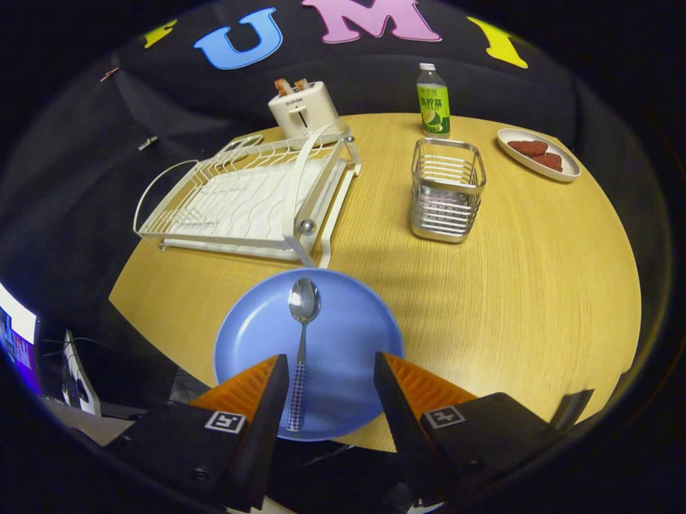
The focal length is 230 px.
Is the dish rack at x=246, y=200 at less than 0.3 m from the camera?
no
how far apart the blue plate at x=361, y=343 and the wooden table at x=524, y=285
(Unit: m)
0.183
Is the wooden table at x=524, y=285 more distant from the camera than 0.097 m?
yes
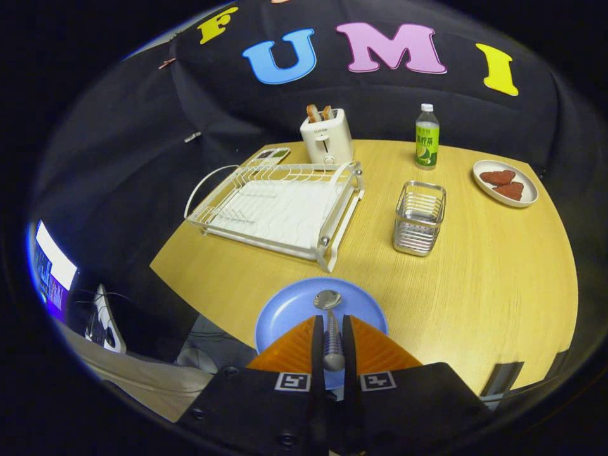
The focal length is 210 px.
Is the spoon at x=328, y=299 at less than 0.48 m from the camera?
yes
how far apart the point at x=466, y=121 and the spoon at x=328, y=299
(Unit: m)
0.791
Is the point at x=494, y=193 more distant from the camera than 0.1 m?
yes
